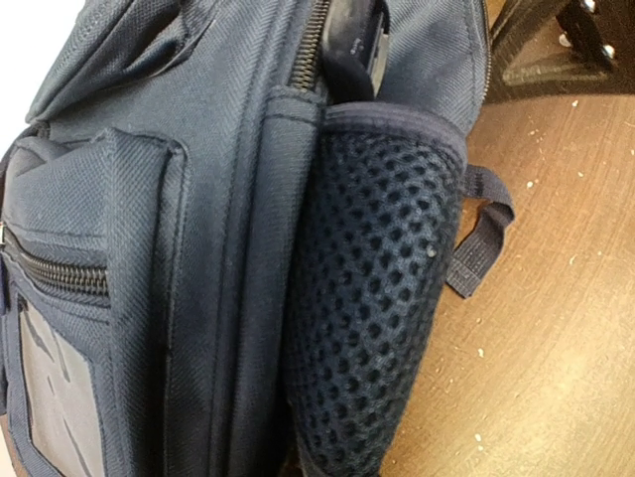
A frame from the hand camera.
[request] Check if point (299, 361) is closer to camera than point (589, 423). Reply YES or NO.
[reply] YES.
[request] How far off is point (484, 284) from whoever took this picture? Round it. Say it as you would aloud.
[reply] Nineteen centimetres.
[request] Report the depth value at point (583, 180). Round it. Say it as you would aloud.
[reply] Nineteen centimetres.
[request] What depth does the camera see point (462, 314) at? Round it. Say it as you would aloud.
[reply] Nineteen centimetres.
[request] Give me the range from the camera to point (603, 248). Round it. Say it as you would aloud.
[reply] Seventeen centimetres.
